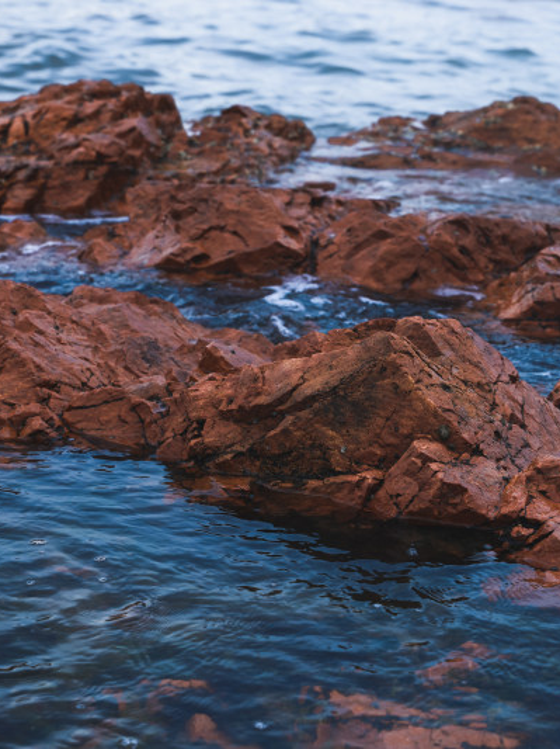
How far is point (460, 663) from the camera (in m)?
4.078
